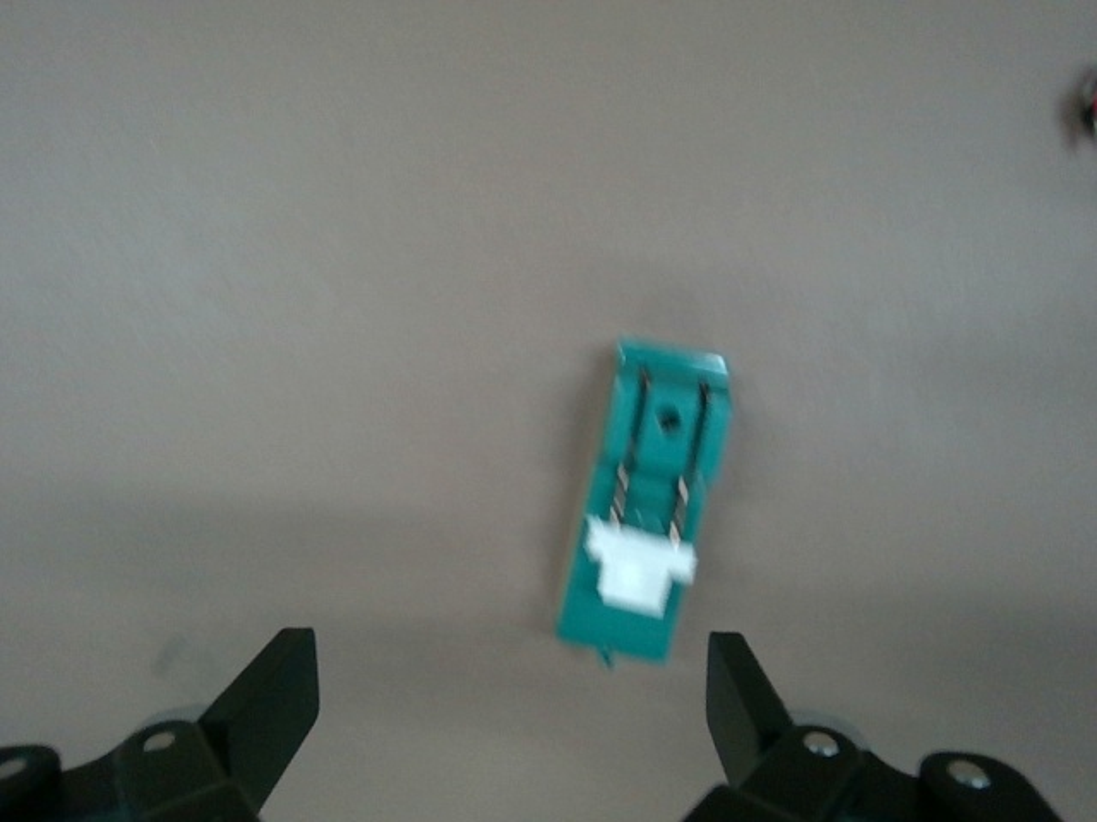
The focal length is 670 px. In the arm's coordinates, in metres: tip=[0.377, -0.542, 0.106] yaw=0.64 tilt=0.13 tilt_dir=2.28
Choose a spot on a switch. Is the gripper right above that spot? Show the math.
Switch: pixel (652, 514)
Going straight down, the gripper lands at: (532, 576)
Gap right in the image ~ 0.046 m
Gap up in the image ~ 0.029 m
Image right, in the arm's axes = (cos(yaw), sin(yaw)) = (cos(0.64), sin(0.64)) = (0.802, 0.597)
Image up, in the arm's axes = (-sin(yaw), cos(yaw)) = (-0.597, 0.802)
Move = gap right * image right + gap up * image up = 0.046 * (0.802, 0.597) + 0.029 * (-0.597, 0.802) = (0.020, 0.051) m
Target = tip + move = (0.377, -0.542) + (0.020, 0.051) = (0.397, -0.491) m
Distance to move = sqrt(0.020**2 + 0.051**2) = 0.055 m
Lined up (within 0.02 m)? 0.055 >= 0.02, so no
